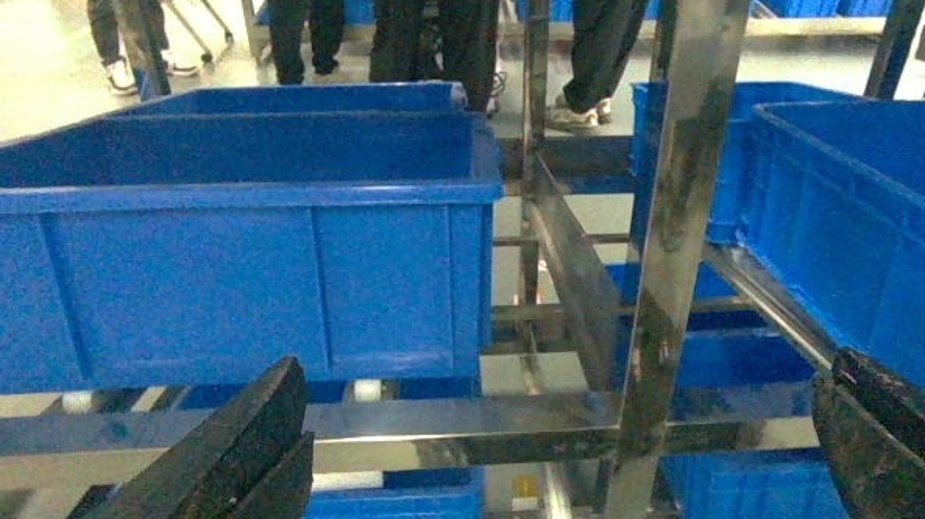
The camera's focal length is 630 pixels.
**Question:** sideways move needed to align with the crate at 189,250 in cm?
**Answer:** 24.0 left

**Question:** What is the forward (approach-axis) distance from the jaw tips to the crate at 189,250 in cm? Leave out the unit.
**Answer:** 30.6

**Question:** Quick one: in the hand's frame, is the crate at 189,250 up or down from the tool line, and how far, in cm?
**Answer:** 17.6 down

